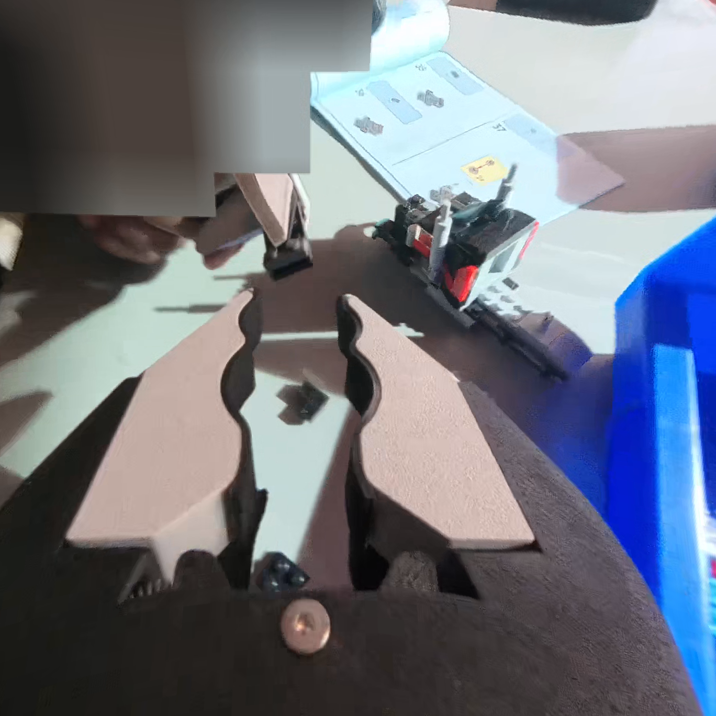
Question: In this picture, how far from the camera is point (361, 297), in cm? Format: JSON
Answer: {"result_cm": 24.5}

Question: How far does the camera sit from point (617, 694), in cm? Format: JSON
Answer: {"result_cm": 5.6}

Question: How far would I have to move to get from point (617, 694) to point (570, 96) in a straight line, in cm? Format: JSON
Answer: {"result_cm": 38.5}

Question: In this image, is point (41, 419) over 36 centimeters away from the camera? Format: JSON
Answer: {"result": false}

